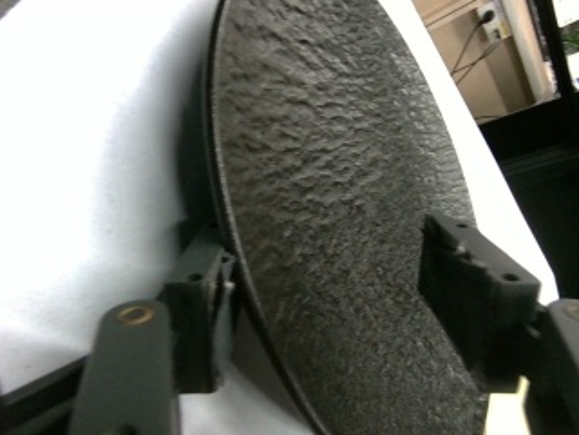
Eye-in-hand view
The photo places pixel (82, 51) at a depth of 8 cm.
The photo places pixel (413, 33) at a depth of 33 cm.
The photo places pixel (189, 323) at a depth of 6 cm.
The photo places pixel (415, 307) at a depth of 16 cm.
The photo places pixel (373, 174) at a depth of 17 cm.
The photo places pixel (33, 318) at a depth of 6 cm.
